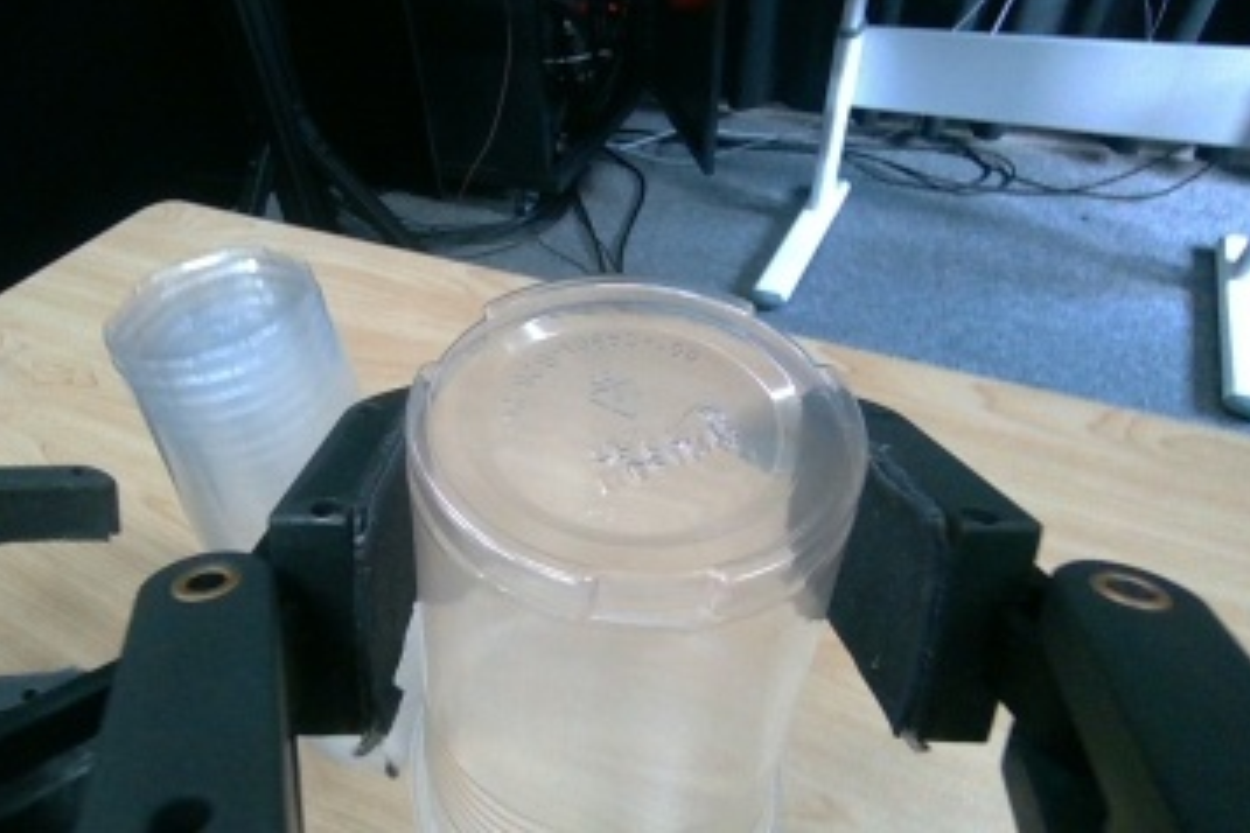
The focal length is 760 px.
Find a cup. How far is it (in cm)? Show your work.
Position in the image: (635, 435)
Endpoints: (419, 557), (839, 552)
Size in the image = √((839 − 419)² + (557 − 552)²) = 420 px
Real size ≈ 4.5 cm
Distance = focal length × real size ÷ size in the image = 760 × 4.5 ÷ 420 = 8.1 cm
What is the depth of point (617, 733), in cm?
8.4
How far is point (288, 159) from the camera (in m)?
1.516
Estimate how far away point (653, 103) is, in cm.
214.9
